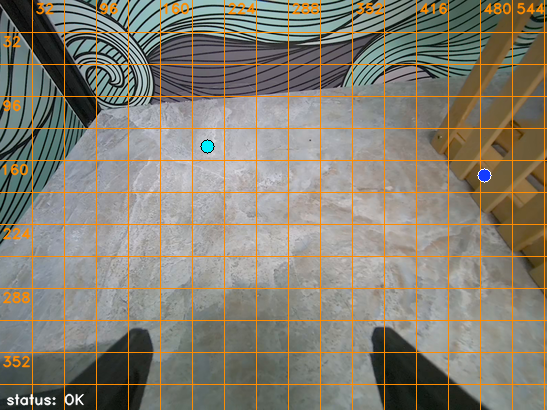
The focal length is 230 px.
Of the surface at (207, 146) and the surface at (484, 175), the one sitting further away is the surface at (207, 146).
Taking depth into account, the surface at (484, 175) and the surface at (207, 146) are 29 centimetres apart.
